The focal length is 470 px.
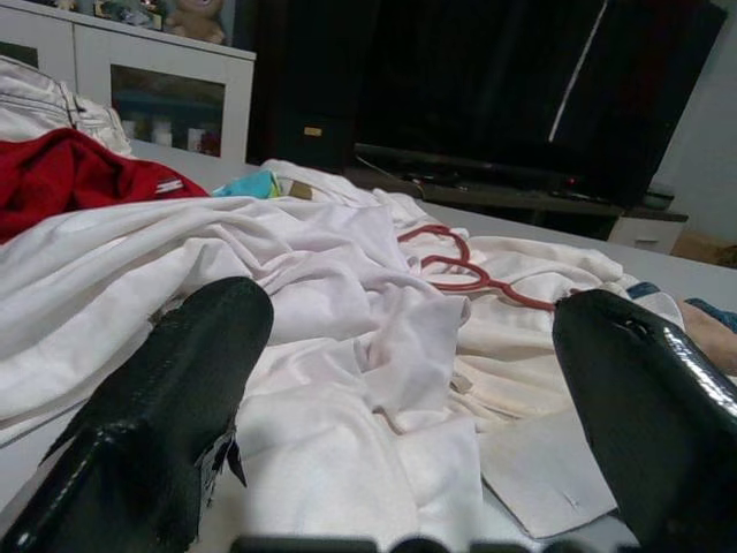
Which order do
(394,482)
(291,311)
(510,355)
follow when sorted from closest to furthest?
(394,482) → (291,311) → (510,355)

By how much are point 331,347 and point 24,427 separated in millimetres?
134

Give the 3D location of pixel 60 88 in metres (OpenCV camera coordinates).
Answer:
(-0.305, -0.182, 0.452)

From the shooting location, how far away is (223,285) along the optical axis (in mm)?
93

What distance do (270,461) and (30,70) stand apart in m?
0.45

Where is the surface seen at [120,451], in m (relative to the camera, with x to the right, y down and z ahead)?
(-0.030, 0.021, 0.055)

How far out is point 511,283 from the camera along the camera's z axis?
1.267 ft

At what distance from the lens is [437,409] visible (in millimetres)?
236

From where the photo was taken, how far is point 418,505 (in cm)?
18.1

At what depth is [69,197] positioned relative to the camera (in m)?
0.34

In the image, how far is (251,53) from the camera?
1173 mm

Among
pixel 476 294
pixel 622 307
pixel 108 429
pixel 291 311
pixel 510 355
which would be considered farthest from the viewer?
pixel 476 294

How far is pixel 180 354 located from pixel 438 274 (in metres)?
0.35

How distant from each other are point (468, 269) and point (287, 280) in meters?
0.21

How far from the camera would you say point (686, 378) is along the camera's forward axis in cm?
6.5

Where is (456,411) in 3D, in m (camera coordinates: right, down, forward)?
(0.047, 0.076, 0.257)

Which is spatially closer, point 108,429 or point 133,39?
point 108,429

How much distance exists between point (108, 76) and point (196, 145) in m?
0.28

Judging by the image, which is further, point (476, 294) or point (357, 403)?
point (476, 294)

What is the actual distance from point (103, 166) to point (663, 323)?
401mm

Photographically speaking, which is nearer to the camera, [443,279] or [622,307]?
[622,307]

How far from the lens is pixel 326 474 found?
0.16 meters

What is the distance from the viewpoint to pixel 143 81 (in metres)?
1.12
